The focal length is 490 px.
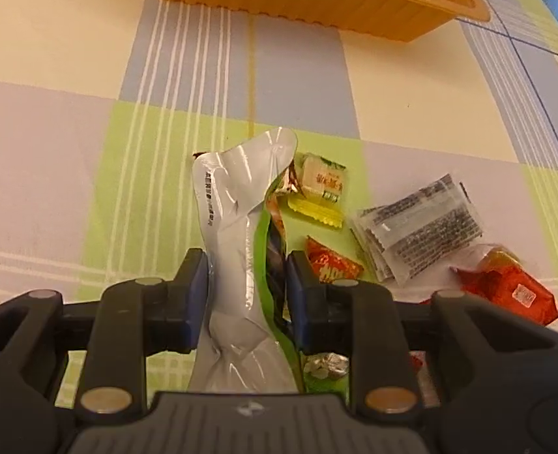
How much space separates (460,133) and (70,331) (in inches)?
12.31

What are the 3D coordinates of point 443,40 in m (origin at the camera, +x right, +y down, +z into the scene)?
(0.149, -0.160, 0.394)

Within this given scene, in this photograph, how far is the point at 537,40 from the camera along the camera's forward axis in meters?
0.474

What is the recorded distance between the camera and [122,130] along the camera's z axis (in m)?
0.239

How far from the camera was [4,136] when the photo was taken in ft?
0.695

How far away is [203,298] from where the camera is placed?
118mm

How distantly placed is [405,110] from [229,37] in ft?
0.431

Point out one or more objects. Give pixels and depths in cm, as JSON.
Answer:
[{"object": "crinkled foil pouch", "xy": [238, 212], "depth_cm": 14.6}]

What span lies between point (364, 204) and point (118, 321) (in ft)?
0.670

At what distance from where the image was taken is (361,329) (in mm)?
87

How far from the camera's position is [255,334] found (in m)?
0.130

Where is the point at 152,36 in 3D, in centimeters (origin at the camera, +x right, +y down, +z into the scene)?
(-7.8, -11.6, 27.7)

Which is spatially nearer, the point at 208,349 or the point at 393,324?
the point at 393,324

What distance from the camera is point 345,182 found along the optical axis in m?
0.275

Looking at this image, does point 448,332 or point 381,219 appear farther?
point 381,219

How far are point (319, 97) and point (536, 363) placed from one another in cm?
25.5

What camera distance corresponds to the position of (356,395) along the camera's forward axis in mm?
68

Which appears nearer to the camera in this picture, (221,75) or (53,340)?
(53,340)
